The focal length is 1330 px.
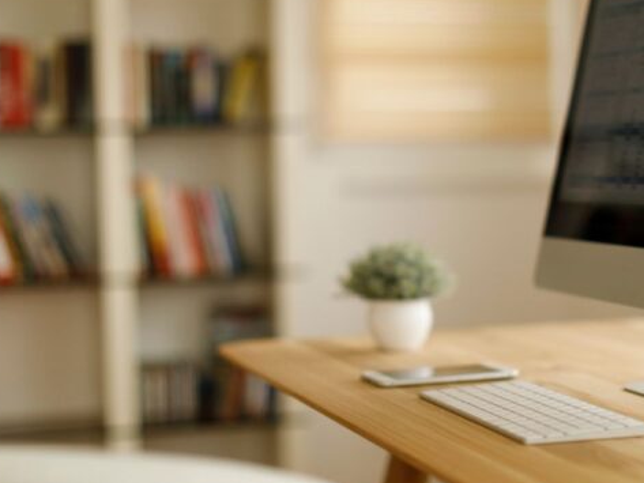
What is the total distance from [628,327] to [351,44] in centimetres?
164

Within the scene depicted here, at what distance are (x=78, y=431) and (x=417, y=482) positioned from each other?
1.65 metres

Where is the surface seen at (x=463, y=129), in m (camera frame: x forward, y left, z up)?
(3.67, -0.39, 0.31)

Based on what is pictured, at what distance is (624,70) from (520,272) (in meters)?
2.10

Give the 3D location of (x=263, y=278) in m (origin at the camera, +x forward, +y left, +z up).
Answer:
(3.37, 0.15, -0.09)

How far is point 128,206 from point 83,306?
367 millimetres

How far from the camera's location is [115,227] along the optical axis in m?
3.21

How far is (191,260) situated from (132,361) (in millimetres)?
288

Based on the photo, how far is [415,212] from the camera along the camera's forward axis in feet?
12.1

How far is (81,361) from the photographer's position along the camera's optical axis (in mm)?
3479

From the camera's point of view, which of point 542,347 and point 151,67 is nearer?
point 542,347

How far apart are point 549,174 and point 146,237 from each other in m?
1.19

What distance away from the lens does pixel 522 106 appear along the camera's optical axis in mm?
3728

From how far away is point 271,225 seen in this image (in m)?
3.37

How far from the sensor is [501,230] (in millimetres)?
3757

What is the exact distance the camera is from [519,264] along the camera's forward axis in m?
3.78

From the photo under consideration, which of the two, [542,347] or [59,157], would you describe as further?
[59,157]

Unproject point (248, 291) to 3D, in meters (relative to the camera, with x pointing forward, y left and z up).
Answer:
(3.55, 0.20, -0.13)

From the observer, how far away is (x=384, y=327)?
1922 mm

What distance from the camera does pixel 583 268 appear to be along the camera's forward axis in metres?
1.72
